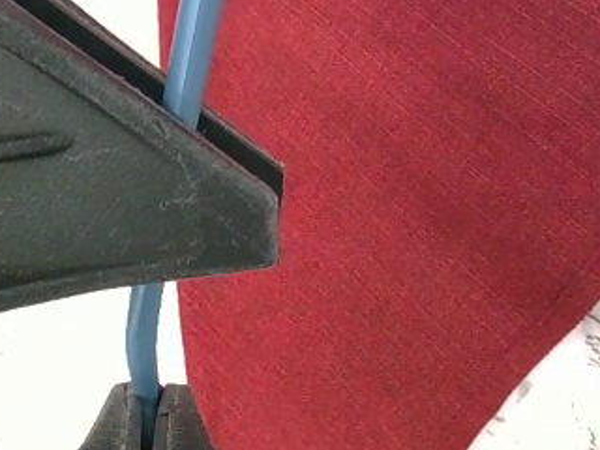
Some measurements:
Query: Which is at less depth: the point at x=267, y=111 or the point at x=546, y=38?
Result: the point at x=546, y=38
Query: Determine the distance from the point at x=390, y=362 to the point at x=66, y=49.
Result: 0.19 metres
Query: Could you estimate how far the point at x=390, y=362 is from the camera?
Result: 0.26 metres
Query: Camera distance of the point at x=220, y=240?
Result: 0.11 metres
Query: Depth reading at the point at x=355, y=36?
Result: 0.27 metres
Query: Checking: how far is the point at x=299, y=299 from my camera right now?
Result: 0.28 metres
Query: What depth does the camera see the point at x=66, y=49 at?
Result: 0.10 metres
